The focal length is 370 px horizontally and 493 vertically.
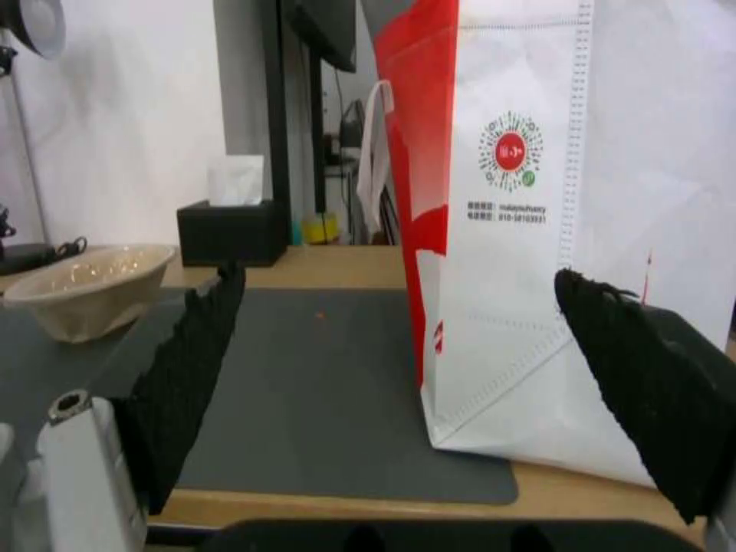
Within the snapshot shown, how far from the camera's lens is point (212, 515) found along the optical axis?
307mm

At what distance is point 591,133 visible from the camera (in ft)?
0.880

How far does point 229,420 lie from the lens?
0.383m

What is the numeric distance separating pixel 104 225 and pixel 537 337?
109.5 cm

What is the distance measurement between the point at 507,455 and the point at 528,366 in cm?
6.5

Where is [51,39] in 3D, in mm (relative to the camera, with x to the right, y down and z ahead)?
(-661, -369, 769)

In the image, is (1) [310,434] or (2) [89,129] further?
(2) [89,129]

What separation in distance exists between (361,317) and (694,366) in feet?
1.652

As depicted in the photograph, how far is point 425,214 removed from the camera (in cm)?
32.3

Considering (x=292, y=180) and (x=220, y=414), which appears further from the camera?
(x=292, y=180)

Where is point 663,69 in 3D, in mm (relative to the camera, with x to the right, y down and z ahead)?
(196, -104, 247)

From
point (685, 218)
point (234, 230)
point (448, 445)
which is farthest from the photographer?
point (234, 230)

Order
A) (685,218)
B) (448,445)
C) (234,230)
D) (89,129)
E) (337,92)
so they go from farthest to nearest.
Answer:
1. (337,92)
2. (89,129)
3. (234,230)
4. (448,445)
5. (685,218)

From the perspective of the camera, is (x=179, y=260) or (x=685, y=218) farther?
(x=179, y=260)

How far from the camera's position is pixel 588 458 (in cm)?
30.2

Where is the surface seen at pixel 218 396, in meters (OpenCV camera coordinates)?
(-0.169, 0.101, 0.415)

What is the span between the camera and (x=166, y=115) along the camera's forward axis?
91.3 cm

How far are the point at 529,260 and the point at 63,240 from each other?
119.6cm

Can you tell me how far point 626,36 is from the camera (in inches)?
10.03

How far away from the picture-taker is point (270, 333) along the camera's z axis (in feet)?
1.762

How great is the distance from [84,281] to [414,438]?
0.541 meters

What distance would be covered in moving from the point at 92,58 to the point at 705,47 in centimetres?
114.6

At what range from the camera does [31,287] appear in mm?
501
